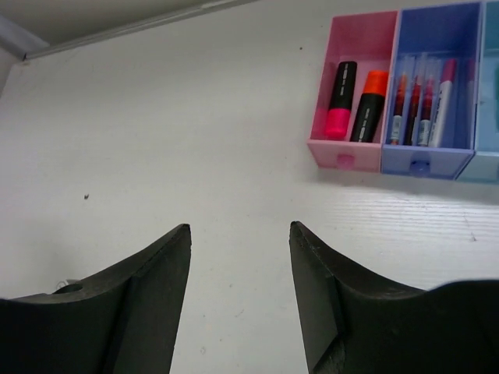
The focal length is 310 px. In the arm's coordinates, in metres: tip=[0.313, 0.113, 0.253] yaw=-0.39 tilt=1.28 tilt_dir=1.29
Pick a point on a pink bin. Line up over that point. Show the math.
Pink bin: at (361, 38)
Spot straight below the gripper: (320, 276)
Error right in the picture ≈ 0.085 m
Error up in the picture ≈ 0.272 m
Picture right, in the arm's axes = (cos(yaw), sin(yaw)) = (cos(-0.39), sin(-0.39)) = (0.925, -0.380)
Picture up, in the arm's axes = (-sin(yaw), cos(yaw)) = (0.380, 0.925)
Move = error right × picture right + error up × picture up = 0.085 × (0.925, -0.380) + 0.272 × (0.380, 0.925) = (0.182, 0.219) m
Goal = tip + move = (0.313, 0.113) + (0.182, 0.219) = (0.495, 0.332) m
Length of the move = √(0.182² + 0.219²) = 0.285 m
Lined up to begin with (within 0.02 m)? 0.285 ≥ 0.02, so no
